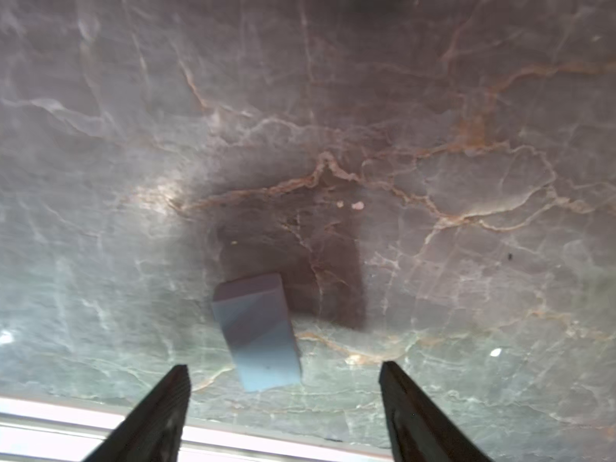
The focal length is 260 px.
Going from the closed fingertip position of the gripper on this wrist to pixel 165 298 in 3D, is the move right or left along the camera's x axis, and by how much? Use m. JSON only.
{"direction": "left", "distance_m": 0.044}

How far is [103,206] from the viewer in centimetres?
7.6

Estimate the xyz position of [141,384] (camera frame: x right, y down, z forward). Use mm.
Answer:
(-73, 63, 108)

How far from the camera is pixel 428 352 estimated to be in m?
0.124

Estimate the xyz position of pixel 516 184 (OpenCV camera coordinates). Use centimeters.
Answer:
(7.0, -1.5, 9.5)

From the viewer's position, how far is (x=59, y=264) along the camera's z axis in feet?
0.266

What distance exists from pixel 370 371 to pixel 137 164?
12.3cm

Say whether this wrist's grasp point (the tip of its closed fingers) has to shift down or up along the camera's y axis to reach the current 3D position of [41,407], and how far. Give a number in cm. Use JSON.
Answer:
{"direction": "down", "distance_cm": 2.4}

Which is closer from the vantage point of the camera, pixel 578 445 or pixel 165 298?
pixel 165 298

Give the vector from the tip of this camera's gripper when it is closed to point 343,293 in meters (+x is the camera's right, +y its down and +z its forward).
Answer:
(0.022, -0.027, 0.009)

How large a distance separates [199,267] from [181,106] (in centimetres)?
5.0

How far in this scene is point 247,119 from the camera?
0.241 feet

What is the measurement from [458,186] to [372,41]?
0.052m

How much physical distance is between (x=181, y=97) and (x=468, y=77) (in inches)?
3.21

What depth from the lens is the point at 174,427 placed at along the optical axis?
0.080 m

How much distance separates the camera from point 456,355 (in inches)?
5.02

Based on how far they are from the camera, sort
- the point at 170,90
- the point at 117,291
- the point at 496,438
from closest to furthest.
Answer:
the point at 170,90
the point at 117,291
the point at 496,438

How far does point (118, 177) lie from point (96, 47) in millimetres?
31

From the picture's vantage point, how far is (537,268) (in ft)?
0.367

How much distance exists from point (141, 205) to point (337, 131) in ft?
0.214

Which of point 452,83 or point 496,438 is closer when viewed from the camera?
point 452,83

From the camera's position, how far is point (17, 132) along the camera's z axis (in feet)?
0.212

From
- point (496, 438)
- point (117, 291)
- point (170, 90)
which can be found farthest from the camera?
point (496, 438)

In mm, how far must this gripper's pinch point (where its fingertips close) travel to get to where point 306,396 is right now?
39

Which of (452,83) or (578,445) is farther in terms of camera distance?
(578,445)

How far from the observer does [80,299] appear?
87mm

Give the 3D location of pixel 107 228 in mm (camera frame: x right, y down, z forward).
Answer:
(-66, -1, 79)
